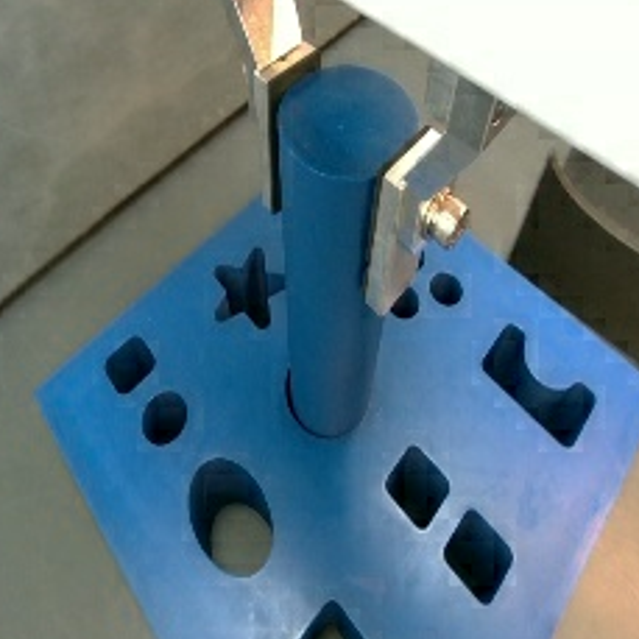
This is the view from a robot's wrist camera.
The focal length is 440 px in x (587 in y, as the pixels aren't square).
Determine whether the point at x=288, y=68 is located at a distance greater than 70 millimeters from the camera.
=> yes
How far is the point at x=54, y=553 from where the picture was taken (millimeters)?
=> 231 millimeters
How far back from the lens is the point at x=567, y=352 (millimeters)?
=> 229 millimeters
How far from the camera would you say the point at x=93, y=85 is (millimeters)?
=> 325 millimeters
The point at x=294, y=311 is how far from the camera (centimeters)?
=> 15.8 centimeters
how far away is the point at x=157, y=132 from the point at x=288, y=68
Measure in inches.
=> 10.4 inches
